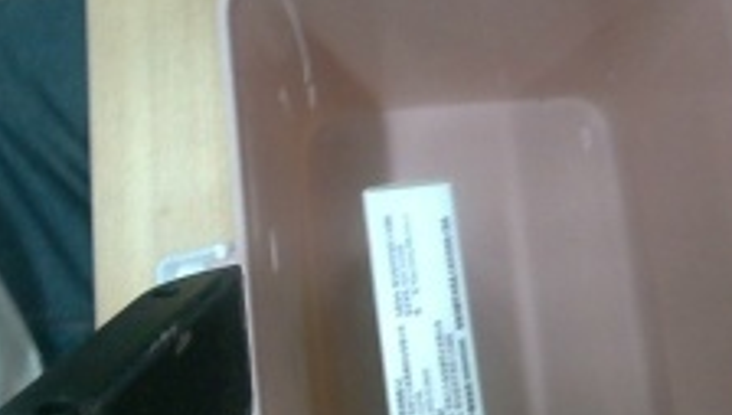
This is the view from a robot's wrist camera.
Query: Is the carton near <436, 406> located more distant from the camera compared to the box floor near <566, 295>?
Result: No
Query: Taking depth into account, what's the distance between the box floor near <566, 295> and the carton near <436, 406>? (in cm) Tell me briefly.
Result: Around 11.7cm.
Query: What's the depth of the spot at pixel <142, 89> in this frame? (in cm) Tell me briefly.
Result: 33.6cm, roughly.
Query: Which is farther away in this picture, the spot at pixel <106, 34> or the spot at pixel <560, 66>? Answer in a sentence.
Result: The spot at pixel <106, 34> is farther.
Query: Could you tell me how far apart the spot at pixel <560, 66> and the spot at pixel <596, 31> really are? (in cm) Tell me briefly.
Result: About 2.8cm, straight-line.
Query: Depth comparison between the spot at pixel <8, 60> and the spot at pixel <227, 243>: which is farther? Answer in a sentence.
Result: The farther one is the spot at pixel <8, 60>.
